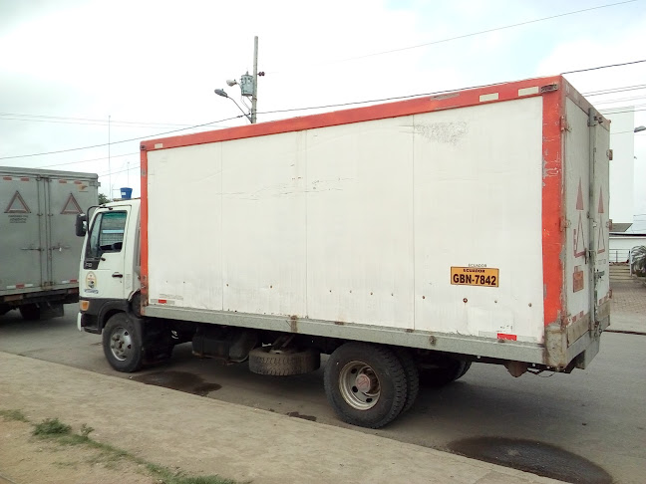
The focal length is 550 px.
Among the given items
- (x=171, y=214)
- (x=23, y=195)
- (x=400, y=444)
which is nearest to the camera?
(x=400, y=444)

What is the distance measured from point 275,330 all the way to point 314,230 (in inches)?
46.5

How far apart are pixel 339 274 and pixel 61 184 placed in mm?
9077

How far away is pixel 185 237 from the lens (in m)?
6.78

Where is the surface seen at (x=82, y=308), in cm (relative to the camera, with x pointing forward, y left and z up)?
(820, 359, -99)

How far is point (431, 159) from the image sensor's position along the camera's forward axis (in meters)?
4.94

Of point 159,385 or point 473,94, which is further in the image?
point 159,385

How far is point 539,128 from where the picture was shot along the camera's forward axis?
4.39 m

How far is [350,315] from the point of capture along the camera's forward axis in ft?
17.7

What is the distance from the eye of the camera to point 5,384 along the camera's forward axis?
21.5 feet

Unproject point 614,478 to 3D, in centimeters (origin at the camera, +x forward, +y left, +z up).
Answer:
(444, -235, -191)

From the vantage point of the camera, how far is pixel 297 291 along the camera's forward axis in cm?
577

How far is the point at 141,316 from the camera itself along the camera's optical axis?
7539 millimetres

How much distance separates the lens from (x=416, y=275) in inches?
197

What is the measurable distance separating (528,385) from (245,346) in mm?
3636

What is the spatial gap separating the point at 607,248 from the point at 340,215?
3.04 metres

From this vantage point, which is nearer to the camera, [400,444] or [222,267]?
[400,444]

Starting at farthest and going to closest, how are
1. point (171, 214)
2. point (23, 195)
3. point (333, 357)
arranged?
point (23, 195), point (171, 214), point (333, 357)

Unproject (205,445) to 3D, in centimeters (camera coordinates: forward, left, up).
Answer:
(455, 97, -169)

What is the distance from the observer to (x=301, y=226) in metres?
5.75

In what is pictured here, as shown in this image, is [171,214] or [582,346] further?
[171,214]

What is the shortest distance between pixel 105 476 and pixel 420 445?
273 centimetres

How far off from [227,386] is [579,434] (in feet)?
13.8
